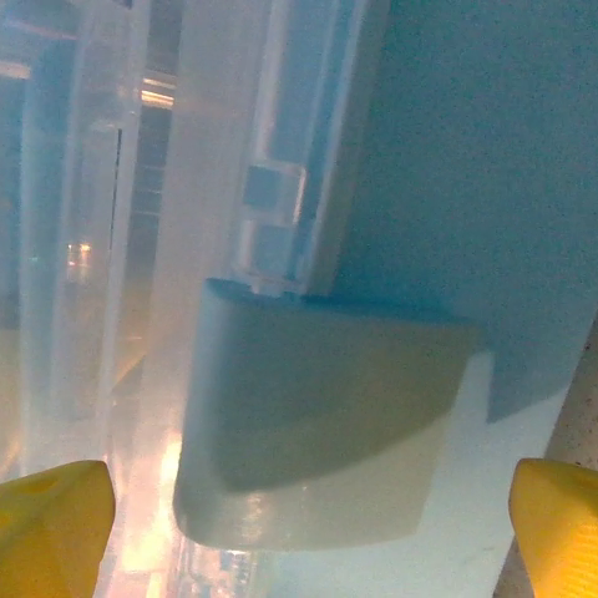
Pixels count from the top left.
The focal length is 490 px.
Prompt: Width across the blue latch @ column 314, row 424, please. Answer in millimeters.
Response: 48 mm

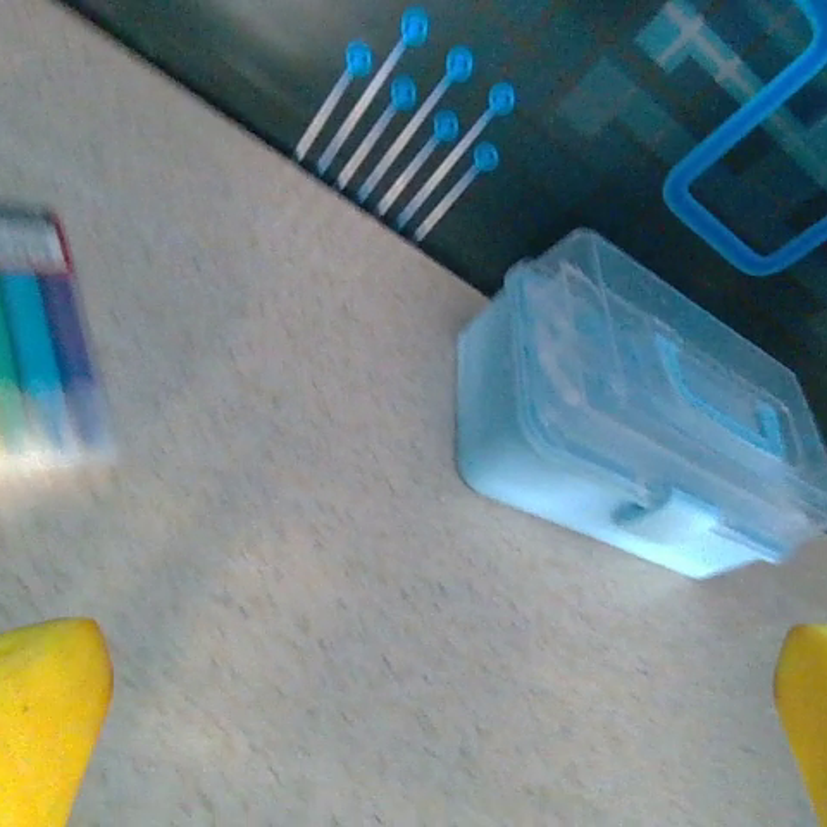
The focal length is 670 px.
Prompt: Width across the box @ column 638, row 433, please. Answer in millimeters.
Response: 183 mm

